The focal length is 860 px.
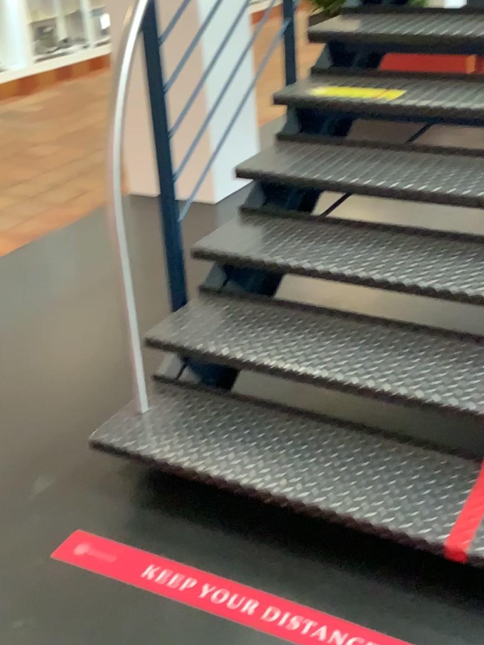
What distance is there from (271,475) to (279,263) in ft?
2.33

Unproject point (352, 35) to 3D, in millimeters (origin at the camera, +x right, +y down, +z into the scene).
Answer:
(401, -1040, 3082)

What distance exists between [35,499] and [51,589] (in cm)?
36

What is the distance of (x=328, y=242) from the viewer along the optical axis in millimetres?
2571

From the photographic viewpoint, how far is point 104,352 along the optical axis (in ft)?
10.3

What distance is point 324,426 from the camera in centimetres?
235

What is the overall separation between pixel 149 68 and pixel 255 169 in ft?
2.33

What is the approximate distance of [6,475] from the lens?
98.3 inches

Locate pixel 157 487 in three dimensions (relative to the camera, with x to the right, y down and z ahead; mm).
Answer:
(-233, 455, 2406)

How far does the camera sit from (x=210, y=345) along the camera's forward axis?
92.9 inches

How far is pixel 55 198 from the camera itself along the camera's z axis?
4.72 m

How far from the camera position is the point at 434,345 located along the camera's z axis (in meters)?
2.37

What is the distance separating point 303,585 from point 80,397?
3.75ft

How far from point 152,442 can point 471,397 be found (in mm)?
852

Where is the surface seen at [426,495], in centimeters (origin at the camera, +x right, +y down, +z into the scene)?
(43, 41, 203)

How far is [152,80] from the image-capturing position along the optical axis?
7.24 feet

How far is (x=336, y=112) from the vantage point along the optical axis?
9.49ft
